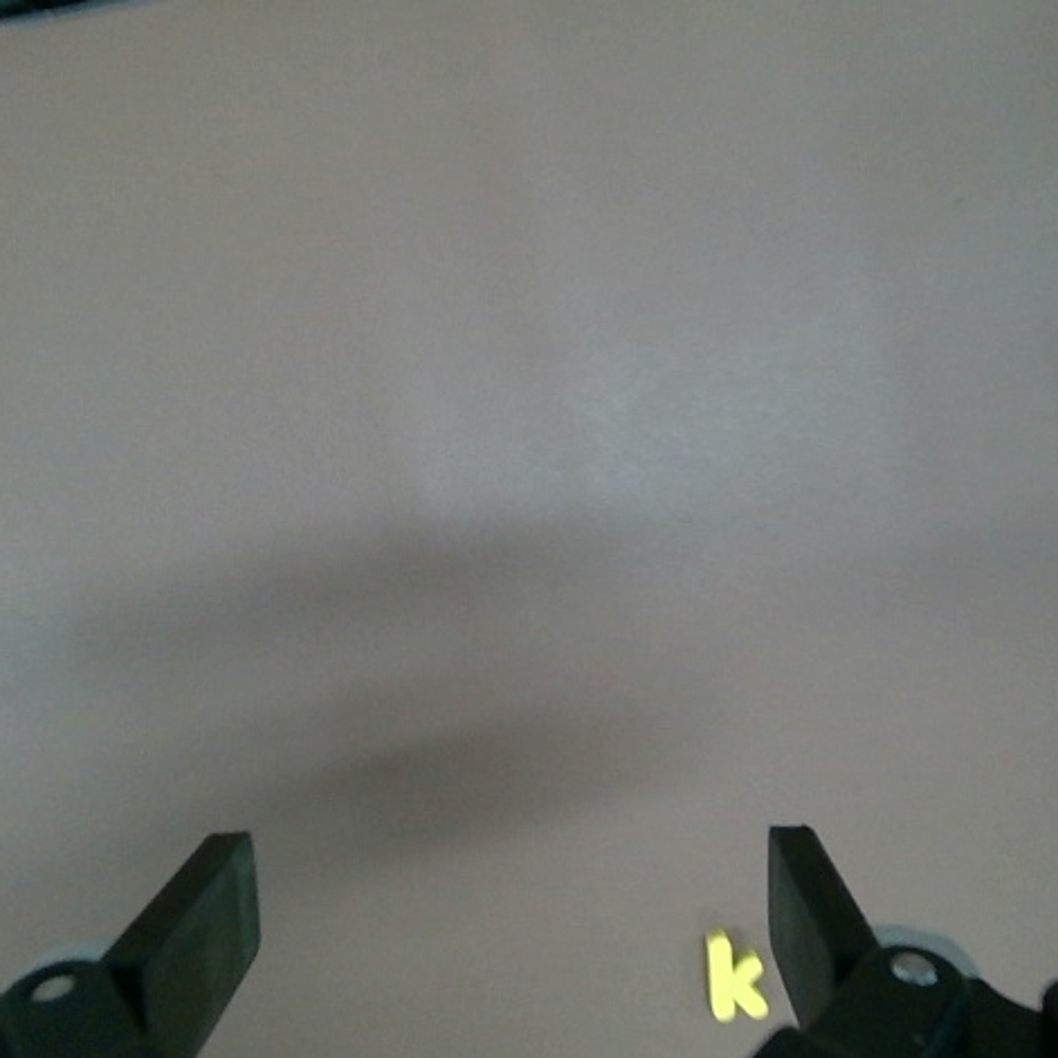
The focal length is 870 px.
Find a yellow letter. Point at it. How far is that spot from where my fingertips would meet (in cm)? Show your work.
Where the fingertips would meet: at (513, 841), depth: about 16.4 cm
Yellow letter: at (733, 976), depth: about 33.5 cm
Ahead = object depth - fingertip depth = 33.5 - 16.4 = 17.1 cm
Right of the fingertips: about 7.4 cm
Down from the fingertips: about 11.6 cm
Total distance = sqrt(ahead^2 + right^2 + down^2) = sqrt(17.1^2 + 7.4^2 + 11.6^2) = 21.9 cm
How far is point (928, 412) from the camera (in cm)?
34.2
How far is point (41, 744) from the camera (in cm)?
32.4
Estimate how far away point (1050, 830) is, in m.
0.35
